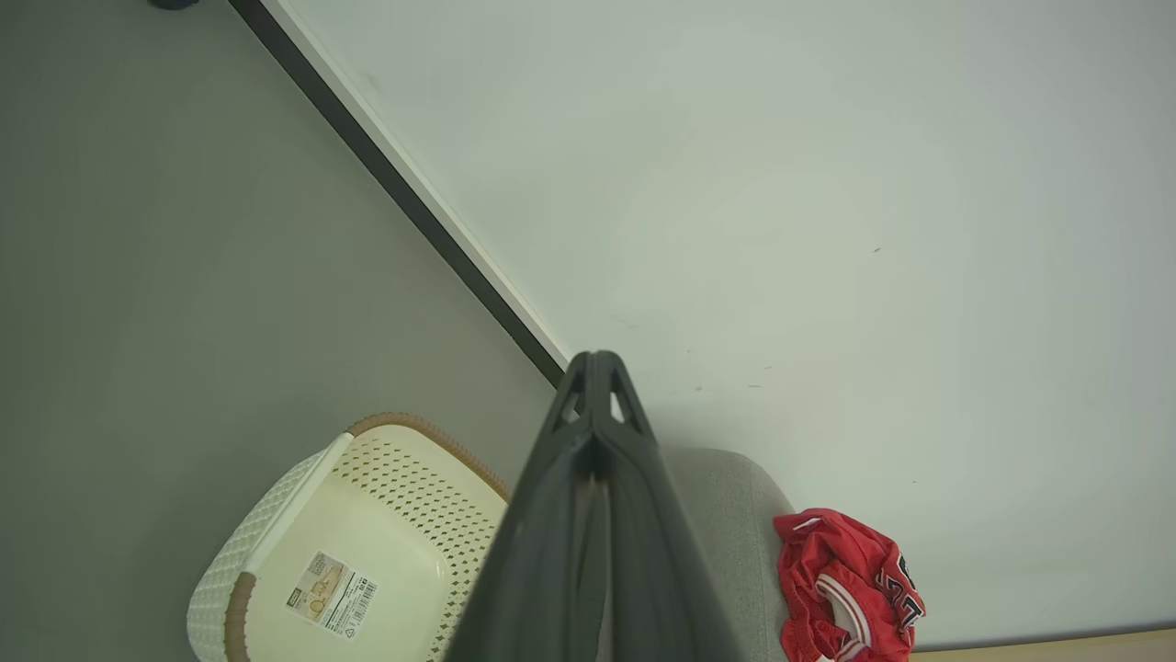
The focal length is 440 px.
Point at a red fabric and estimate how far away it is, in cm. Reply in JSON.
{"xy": [834, 548], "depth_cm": 57.4}
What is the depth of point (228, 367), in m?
0.417
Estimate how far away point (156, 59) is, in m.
0.427
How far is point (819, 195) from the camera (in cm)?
57.2
